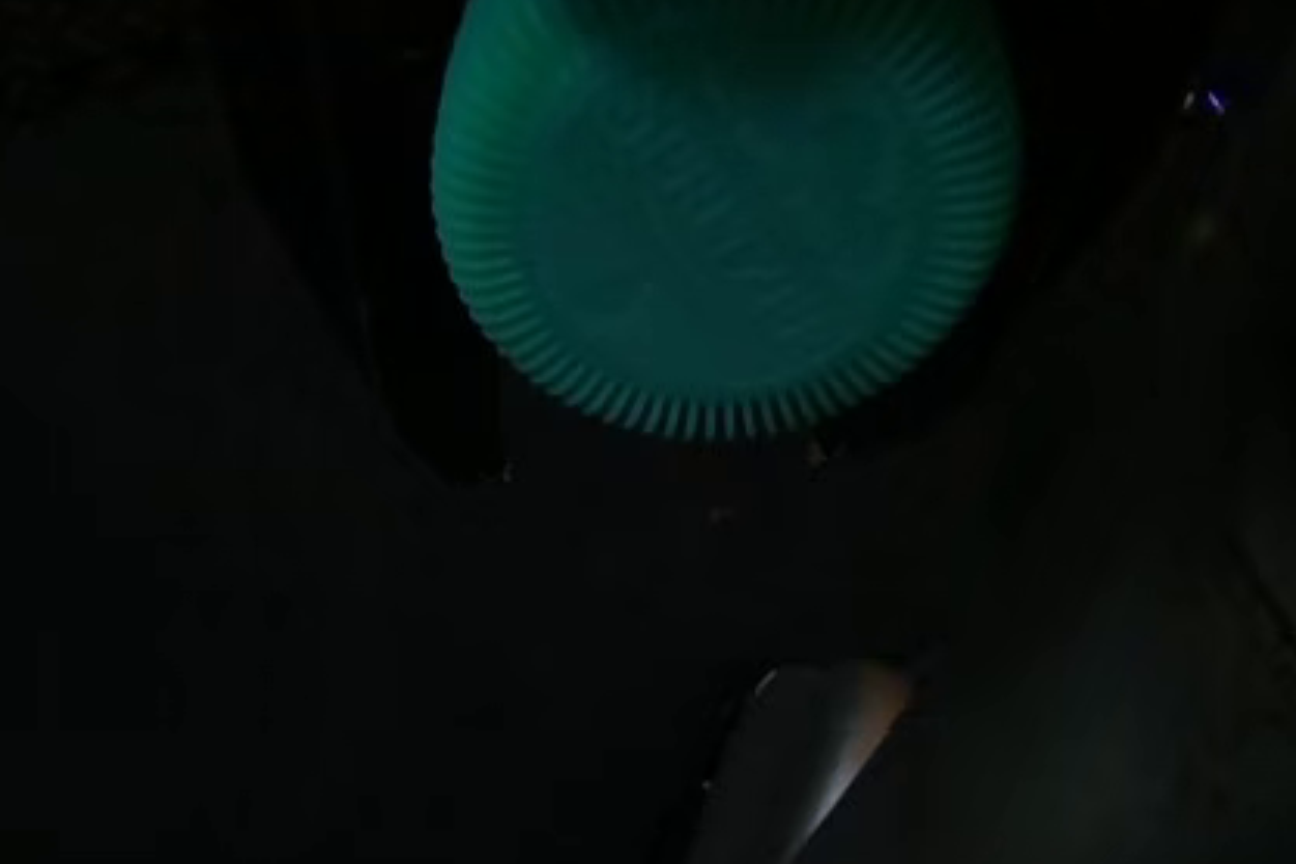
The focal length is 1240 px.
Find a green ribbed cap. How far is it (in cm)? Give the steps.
Location: (725, 135)
Opposite edges: (436, 138), (1020, 138)
Size in pixels = 1020 - 436 = 584 px
True size ≈ 3.2 cm
Distance = focal length × true size / size in pixels = 1240 × 3.2 / 584 = 6.8 cm
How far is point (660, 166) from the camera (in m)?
0.068
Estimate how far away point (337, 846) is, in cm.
57.3
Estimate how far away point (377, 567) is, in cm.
63.0
